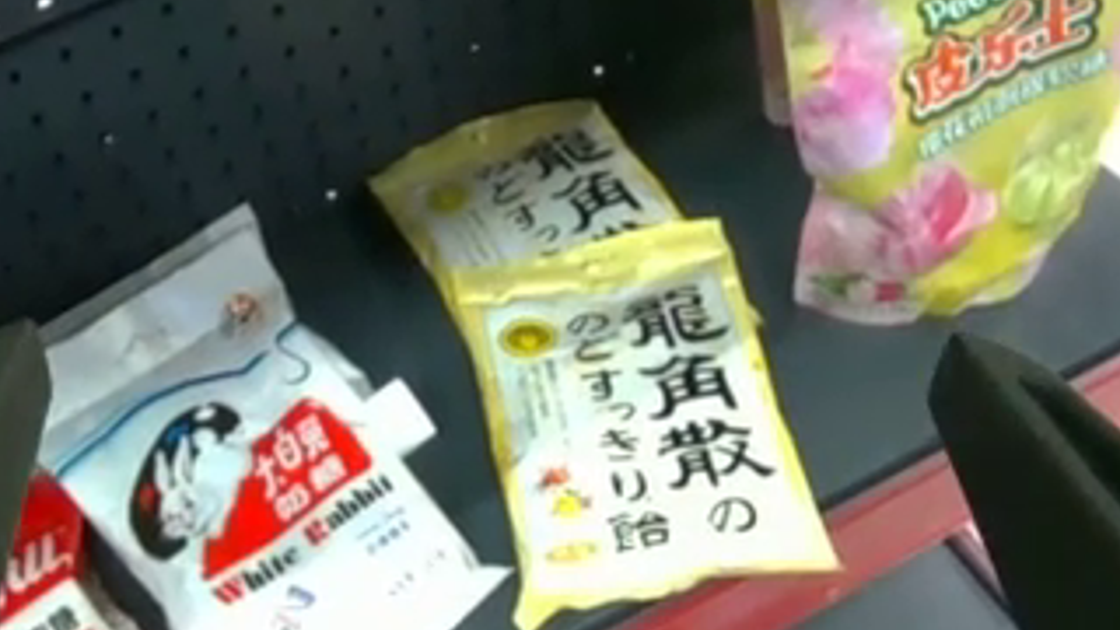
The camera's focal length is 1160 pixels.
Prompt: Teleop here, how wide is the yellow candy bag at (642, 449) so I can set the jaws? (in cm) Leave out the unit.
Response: 12.4

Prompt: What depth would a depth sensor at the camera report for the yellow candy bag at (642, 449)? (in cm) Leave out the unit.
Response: 50.1

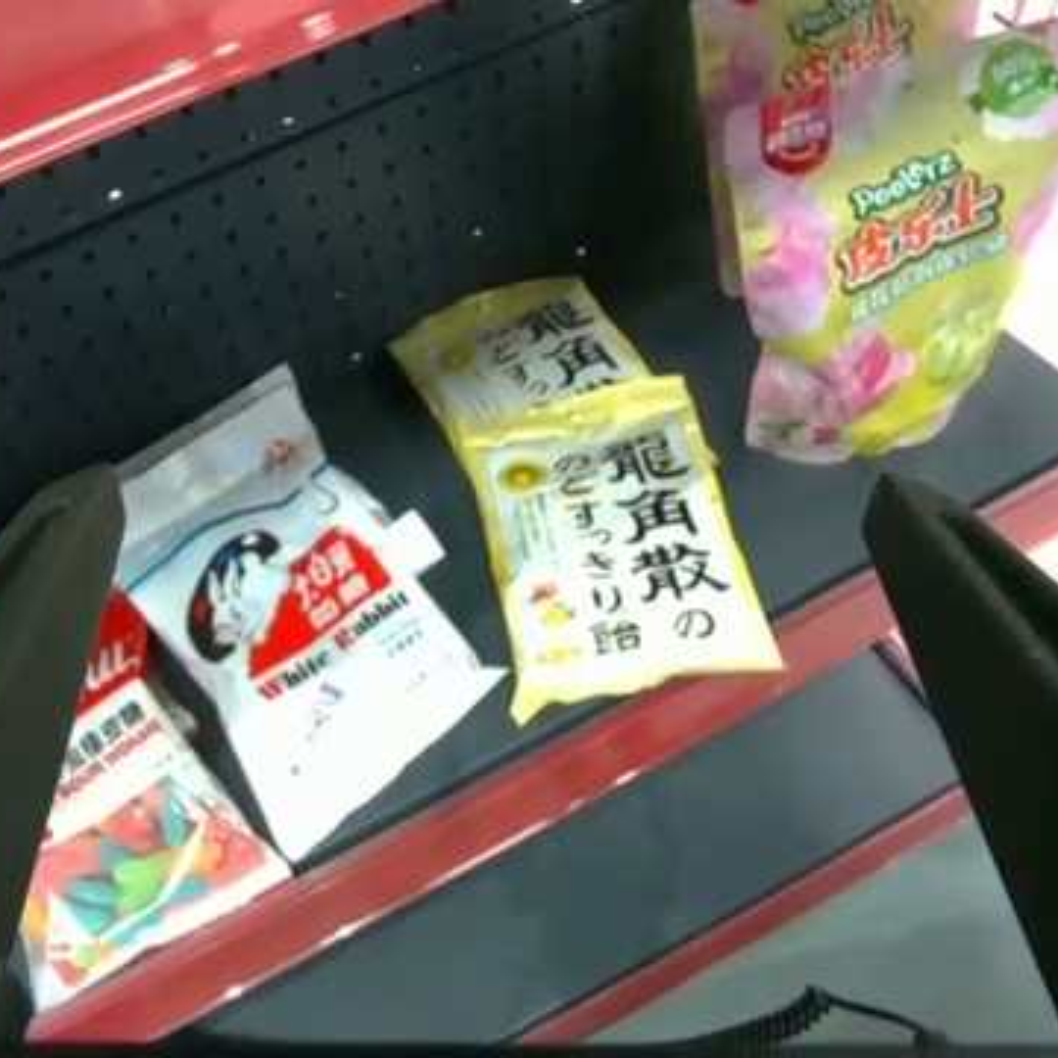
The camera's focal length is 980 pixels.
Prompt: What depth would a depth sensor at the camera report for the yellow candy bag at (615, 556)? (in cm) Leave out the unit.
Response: 50.4

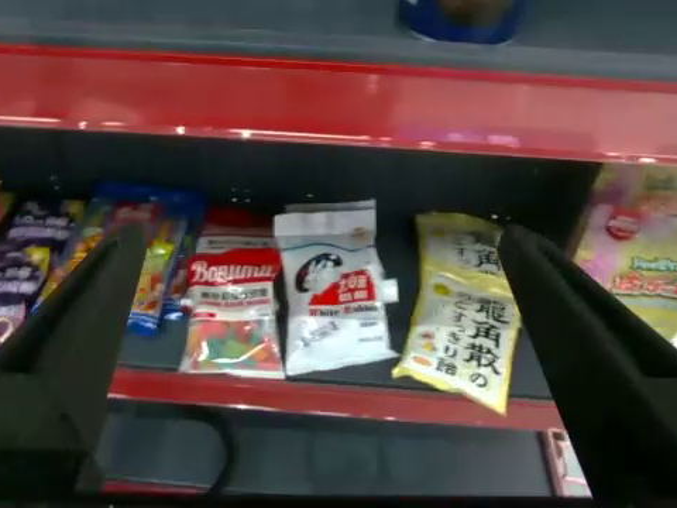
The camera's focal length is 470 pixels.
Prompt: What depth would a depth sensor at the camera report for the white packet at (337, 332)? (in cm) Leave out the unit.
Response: 57.6

